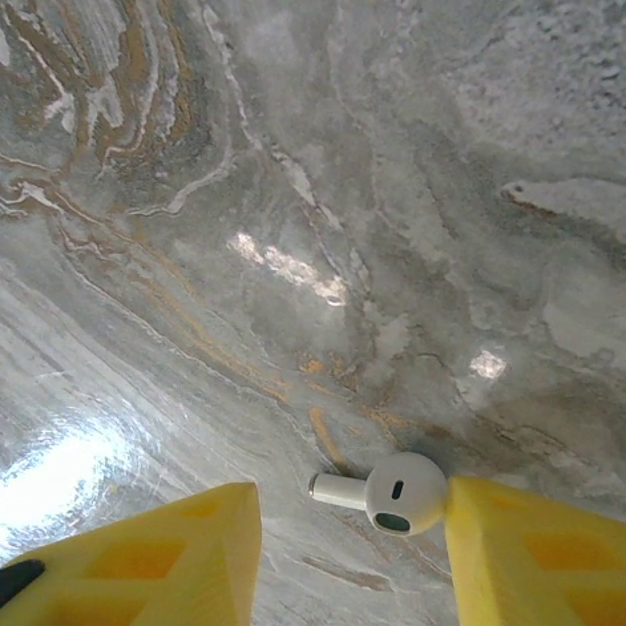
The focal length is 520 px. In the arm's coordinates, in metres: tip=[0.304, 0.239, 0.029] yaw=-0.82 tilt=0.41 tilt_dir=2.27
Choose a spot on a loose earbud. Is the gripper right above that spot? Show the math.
Loose earbud: at (402, 492)
Going straight down, the gripper lands at: (368, 476)
Offset right in the image ~ 0.008 m
Offset up in the image ~ 0.000 m
Image right, in the arm's axes = (cos(yaw), sin(yaw)) = (cos(-0.82), sin(-0.82)) = (0.682, -0.731)
Image up, in the arm's axes = (-sin(yaw), cos(yaw)) = (0.731, 0.682)
Move = offset right * image right + offset up * image up = 0.008 * (0.682, -0.731) + 0.000 * (0.731, 0.682) = (0.005, -0.006) m
New position = tip + move = (0.304, 0.239) + (0.005, -0.006) = (0.309, 0.233) m
Length of the move = sqrt(0.005**2 + (-0.006)**2) = 0.008 m
Lined up (within 0.02 m)? 0.008 < 0.02, so yes
